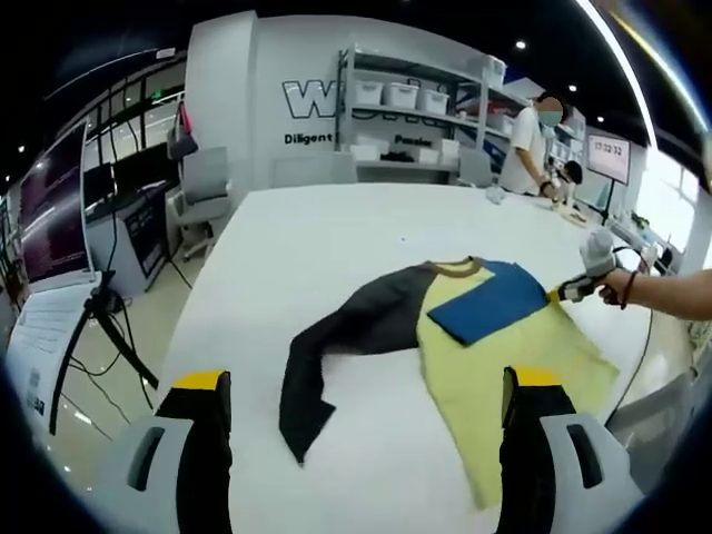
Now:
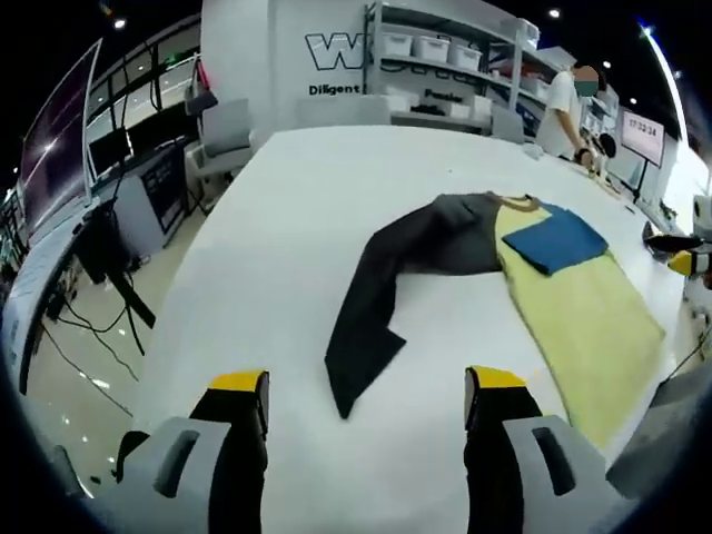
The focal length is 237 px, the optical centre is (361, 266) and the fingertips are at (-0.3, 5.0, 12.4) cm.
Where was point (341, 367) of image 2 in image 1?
[290, 423]
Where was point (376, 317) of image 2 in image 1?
[311, 391]
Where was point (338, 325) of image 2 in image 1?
[284, 395]
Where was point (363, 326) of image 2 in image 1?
[301, 397]
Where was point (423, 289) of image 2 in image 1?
[349, 367]
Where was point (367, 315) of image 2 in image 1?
[304, 389]
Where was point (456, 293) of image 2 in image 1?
[372, 370]
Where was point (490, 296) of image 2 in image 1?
[402, 372]
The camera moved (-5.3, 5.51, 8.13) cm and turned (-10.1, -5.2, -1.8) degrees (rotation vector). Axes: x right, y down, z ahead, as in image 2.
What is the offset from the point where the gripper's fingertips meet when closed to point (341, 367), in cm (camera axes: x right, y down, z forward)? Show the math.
In image 1: (290, 423)
Lens distortion: too large to triangulate
Depth by eye ≈ 16.6 cm
Right of the camera ≈ -1.5 cm
Down from the camera ≈ 7.5 cm
Offset = (right, down, depth) - fingertips = (-1.5, 7.5, 16.6) - (-0.3, 5.0, 12.4) = (-1.2, 2.5, 4.2) cm
Between the fingers? no
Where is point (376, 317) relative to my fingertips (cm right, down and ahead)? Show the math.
In image 1: (311, 391)
Lens distortion: too large to triangulate
Depth by eye ≈ 19.4 cm
Right of the camera = (x - centre x) × depth / focal length = (376 - 361) × 19.4 / 237 = 1.2 cm
Down from the camera = (y - centre y) × depth / focal length = (317 - 266) × 19.4 / 237 = 4.2 cm
Offset = (right, down, depth) - fingertips = (1.2, 4.2, 19.4) - (-0.3, 5.0, 12.4) = (1.5, -0.8, 7.0) cm
Between the fingers? no
